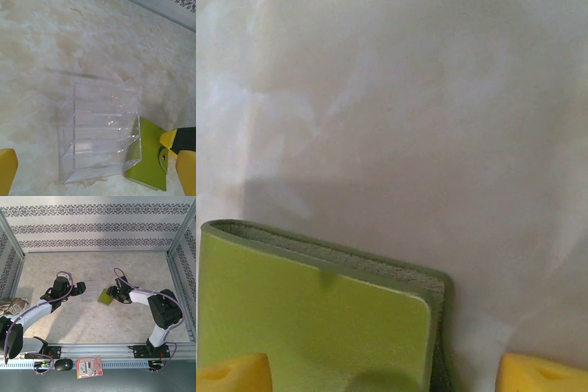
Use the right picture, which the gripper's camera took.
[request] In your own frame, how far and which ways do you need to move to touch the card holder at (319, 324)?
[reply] Approximately 0.016 metres to the left, 0.009 metres up and 0.007 metres forward.
